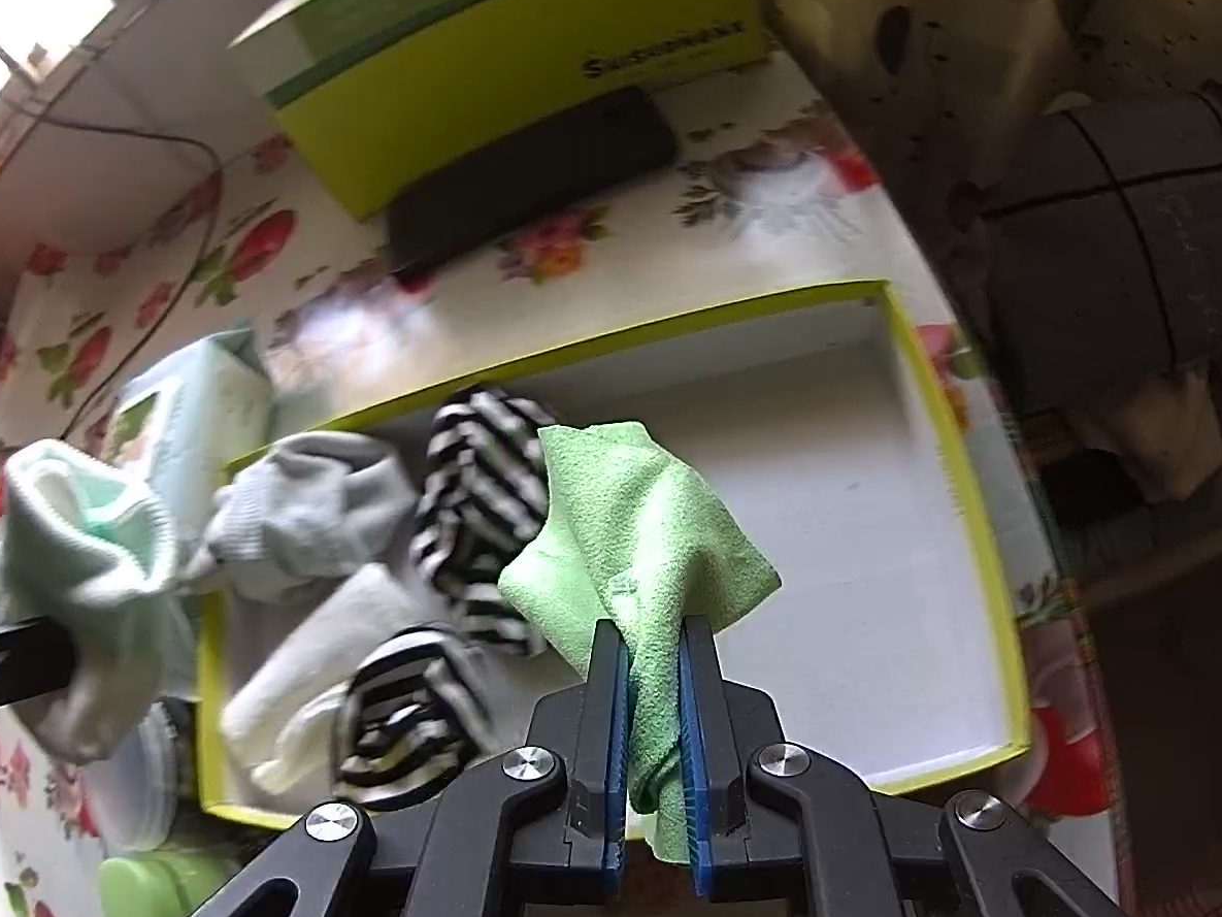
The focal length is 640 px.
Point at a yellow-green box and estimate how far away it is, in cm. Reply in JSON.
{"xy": [659, 11], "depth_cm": 27.6}
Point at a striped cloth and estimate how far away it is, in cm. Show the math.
Location: (482, 510)
Opposite edges: (475, 638), (487, 386)
Span in pixels = √((487 − 475)² + (638 − 386)²) = 252 px
Real span ≈ 8.4 cm
Depth = focal length × real span / span in pixels = 640 × 8.4 / 252 = 21.3 cm
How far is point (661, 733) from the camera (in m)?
0.104
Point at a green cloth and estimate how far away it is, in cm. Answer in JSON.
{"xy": [642, 547], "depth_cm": 12.2}
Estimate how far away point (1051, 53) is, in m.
0.233
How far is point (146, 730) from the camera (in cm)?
17.0
